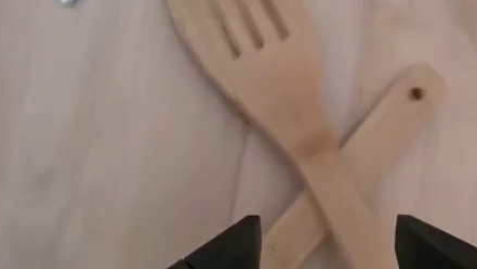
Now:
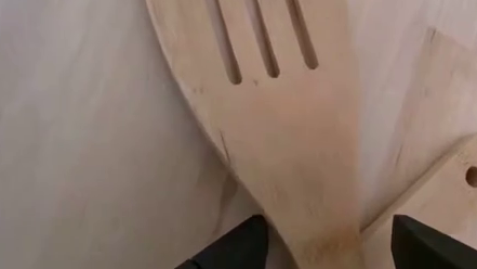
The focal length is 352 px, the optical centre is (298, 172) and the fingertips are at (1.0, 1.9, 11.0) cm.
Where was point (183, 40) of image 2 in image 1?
[196, 31]
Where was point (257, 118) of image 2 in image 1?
[255, 78]
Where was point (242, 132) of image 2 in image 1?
[246, 85]
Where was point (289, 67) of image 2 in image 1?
[271, 44]
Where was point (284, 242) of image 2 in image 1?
[284, 150]
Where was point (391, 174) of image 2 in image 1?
[357, 104]
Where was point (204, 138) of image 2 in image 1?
[222, 94]
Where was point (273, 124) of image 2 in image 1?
[266, 80]
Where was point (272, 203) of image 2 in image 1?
[272, 121]
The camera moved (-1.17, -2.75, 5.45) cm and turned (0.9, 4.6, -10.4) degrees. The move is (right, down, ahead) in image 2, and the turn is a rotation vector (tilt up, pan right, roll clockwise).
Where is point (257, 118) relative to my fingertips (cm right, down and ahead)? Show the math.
Match in image 1: (255, 78)
Lens distortion: small
Corrected for the turn = (255, 78) rotated by (-0.9, -4.6, 10.4) degrees = (244, 74)
Parallax in y = 74 − 118 = -44 px
Pixels from centre = 74 − 172 = -98 px
Depth = (focal length × move down − pixels from centre × move ahead) / parallax = (352 × (-2.75) − (-98) × 5.45) / (-44) = (-968 − (-534.1)) / (-44) = -433.9 / (-44) = 9.9 cm
Right of the camera = (x − centre x) × depth / focal length = (257 − 298) × 9.9 / 352 = -1.2 cm
Down from the camera = (y − centre y) × depth / focal length = (118 − 172) × 9.9 / 352 = -1.5 cm
From the fingertips = (right, down, depth) − fingertips = (-1.2, -1.5, 9.9) − (1.0, 1.9, 11.0) = (-2.2, -3.4, -1.1) cm
Would the fingertips close on that exact spot? no
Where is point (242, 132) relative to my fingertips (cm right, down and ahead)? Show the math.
Match in image 1: (246, 85)
Lens distortion: small
Corrected for the turn = (246, 85) rotated by (-0.9, -4.6, 10.4) degrees = (233, 79)
Parallax in y = 79 − 132 = -53 px
Pixels from centre = 79 − 172 = -93 px
Depth = (focal length × move down − pixels from centre × move ahead) / parallax = (352 × (-2.75) − (-93) × 5.45) / (-53) = (-968 − (-506.85)) / (-53) = -461.15 / (-53) = 8.7 cm
Right of the camera = (x − centre x) × depth / focal length = (242 − 298) × 8.7 / 352 = -1.4 cm
Down from the camera = (y − centre y) × depth / focal length = (132 − 172) × 8.7 / 352 = -1.0 cm
From the fingertips = (right, down, depth) − fingertips = (-1.4, -1.0, 8.7) − (1.0, 1.9, 11.0) = (-2.4, -2.9, -2.3) cm
Would the fingertips close on that exact spot? no
